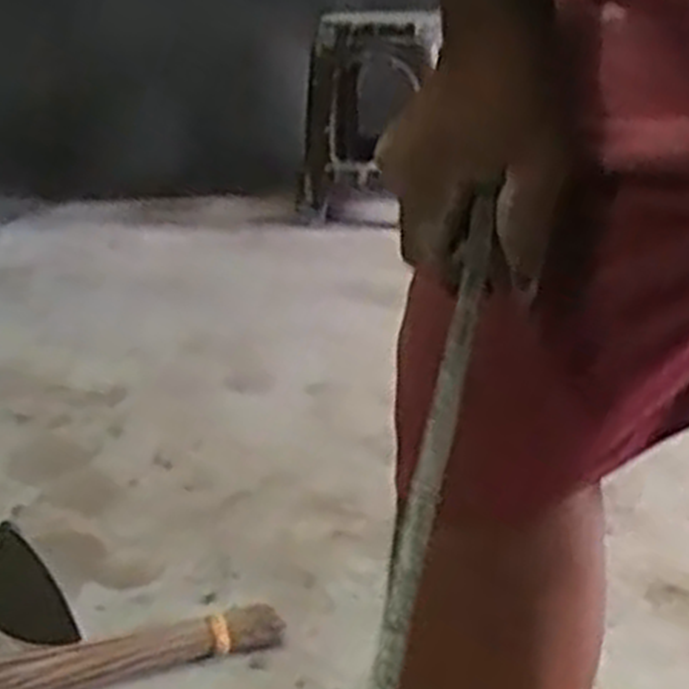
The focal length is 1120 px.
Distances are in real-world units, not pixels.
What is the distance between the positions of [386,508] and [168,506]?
299 millimetres

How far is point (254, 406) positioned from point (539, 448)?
136.0 cm

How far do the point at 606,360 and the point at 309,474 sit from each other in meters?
1.07

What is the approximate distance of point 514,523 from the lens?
56.3 centimetres

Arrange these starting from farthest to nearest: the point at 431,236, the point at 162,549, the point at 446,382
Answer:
the point at 162,549, the point at 431,236, the point at 446,382

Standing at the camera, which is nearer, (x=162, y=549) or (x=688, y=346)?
(x=688, y=346)

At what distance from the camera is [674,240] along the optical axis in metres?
0.53

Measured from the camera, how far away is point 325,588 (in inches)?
49.92

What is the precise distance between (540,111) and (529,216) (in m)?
0.05

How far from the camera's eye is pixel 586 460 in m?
0.56

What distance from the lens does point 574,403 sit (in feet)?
1.80

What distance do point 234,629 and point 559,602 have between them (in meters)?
0.59

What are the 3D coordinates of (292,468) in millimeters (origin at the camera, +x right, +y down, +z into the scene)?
(-74, 178, 1613)

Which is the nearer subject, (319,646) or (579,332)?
(579,332)

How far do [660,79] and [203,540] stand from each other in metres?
1.00

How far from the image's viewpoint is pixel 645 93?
20.52 inches

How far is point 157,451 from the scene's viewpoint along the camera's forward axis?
66.62 inches

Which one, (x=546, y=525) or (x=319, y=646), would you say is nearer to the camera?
(x=546, y=525)

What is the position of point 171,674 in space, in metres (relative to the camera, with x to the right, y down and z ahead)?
(-0.171, 0.325, 1.102)

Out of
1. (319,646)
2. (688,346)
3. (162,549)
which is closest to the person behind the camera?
(688,346)

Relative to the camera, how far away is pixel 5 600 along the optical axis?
1242 mm

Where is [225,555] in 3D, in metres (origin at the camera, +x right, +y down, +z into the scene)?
(-0.144, 0.256, 1.355)

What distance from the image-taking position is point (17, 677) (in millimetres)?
1091
